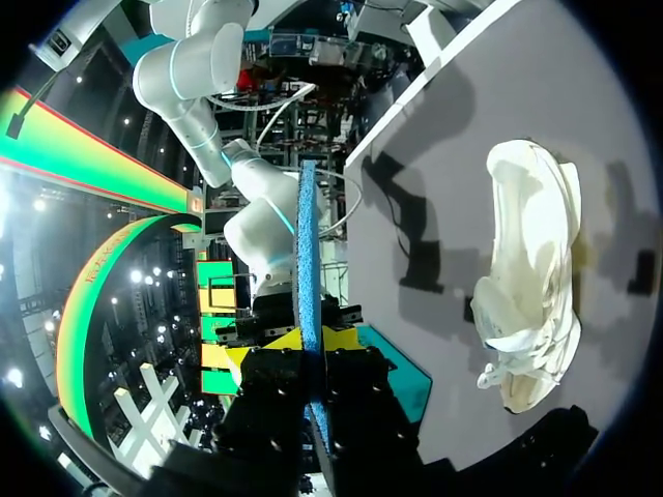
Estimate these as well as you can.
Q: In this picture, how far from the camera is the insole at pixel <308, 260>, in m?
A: 0.089 m.
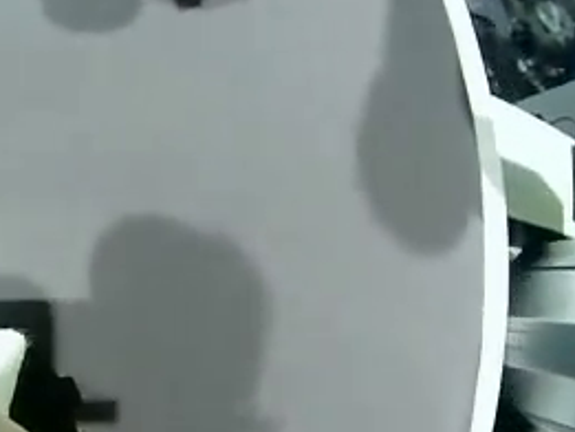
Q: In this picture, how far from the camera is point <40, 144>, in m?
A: 0.266 m.
